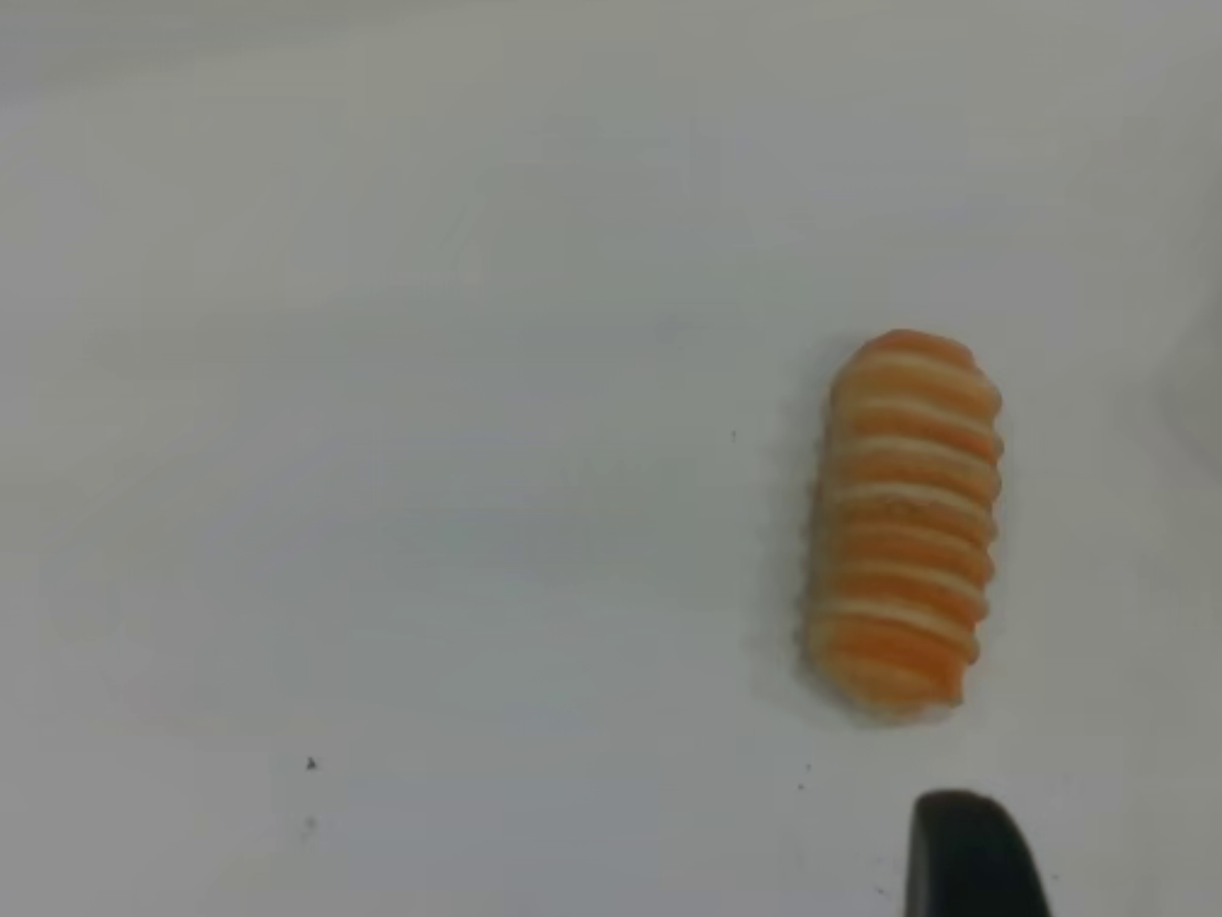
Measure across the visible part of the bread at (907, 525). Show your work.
Actual size: about 6.2 cm
Opposite edges: (815, 517), (993, 533)
Apparent size = sqrt((993 - 815)^2 + (533 - 517)^2) = 179 px
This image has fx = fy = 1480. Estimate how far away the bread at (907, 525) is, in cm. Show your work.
Depth = focal length * actual size / apparent size = 1480 * 6.2 / 179 = 51.3 cm
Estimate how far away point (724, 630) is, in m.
0.531
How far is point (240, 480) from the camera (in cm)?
54.7
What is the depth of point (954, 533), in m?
0.510
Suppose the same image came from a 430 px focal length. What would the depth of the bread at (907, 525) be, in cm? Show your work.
Depth = focal length * actual size / apparent size = 430 * 6.2 / 179 = 14.9 cm
